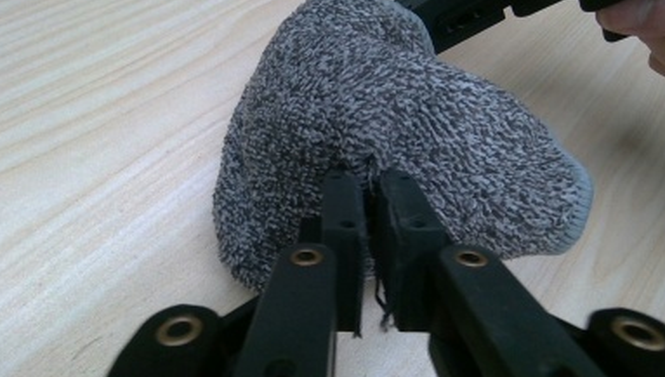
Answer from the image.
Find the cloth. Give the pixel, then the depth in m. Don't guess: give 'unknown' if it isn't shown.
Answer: (382, 129), 0.092 meters
